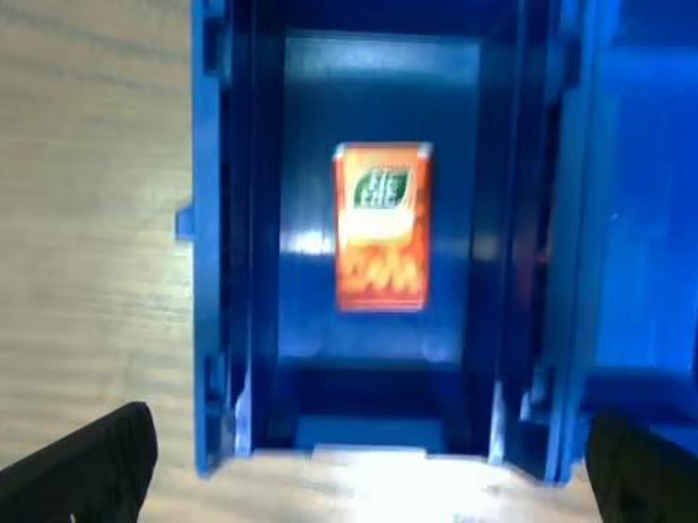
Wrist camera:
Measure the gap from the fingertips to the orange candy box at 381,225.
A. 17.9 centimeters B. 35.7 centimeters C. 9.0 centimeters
C
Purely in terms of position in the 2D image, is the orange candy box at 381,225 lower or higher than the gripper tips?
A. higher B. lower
A
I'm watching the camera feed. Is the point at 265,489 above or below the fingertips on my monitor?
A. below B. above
A
